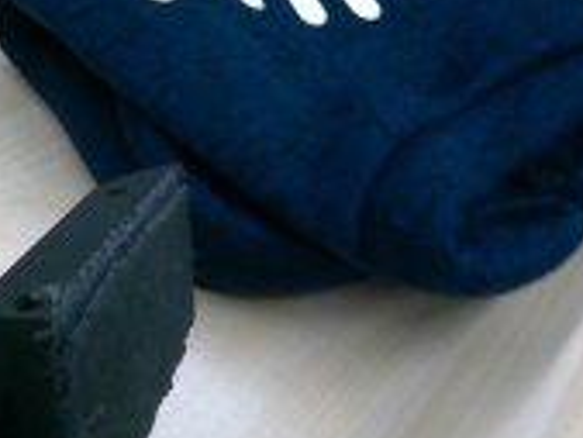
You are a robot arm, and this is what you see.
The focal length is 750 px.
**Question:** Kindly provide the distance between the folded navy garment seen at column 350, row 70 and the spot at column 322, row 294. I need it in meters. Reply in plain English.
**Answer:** The distance is about 0.065m.

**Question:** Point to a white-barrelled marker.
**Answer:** I can't spot any white-barrelled marker.

